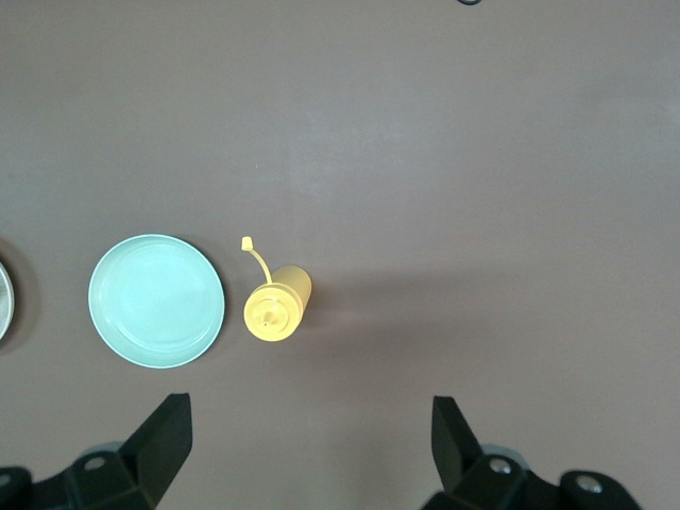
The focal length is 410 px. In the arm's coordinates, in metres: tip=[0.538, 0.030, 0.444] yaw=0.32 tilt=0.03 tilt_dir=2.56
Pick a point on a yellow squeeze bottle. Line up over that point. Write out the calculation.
Yellow squeeze bottle: at (277, 308)
Spot straight below the gripper: (338, 269)
Offset right in the image: about -0.061 m
Offset up in the image: about -0.020 m
Image right, in the arm's axes = (cos(yaw), sin(yaw)) = (cos(0.32), sin(0.32)) = (0.949, 0.315)
Image up, in the arm's axes = (-sin(yaw), cos(yaw)) = (-0.315, 0.949)
Move = offset right * image right + offset up * image up = -0.061 * (0.949, 0.315) + (-0.020) * (-0.315, 0.949) = (-0.052, -0.038) m
Goal = tip + move = (0.538, 0.030) + (-0.052, -0.038) = (0.486, -0.008) m
Distance to move = sqrt((-0.052)^2 + (-0.038)^2) = 0.064 m
Lined up before the move (within 0.02 m)? 0.064 >= 0.02, so no
